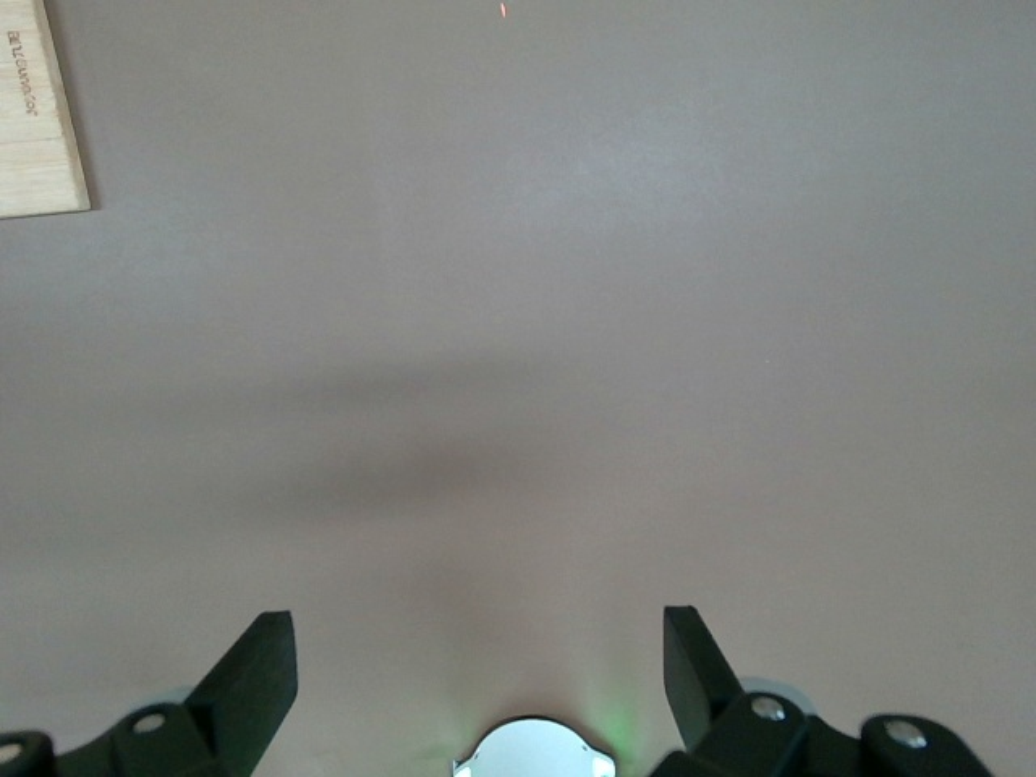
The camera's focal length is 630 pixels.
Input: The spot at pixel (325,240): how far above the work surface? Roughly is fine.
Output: 0 mm
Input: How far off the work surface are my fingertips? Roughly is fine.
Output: 473 mm
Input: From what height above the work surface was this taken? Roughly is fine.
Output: 620 mm
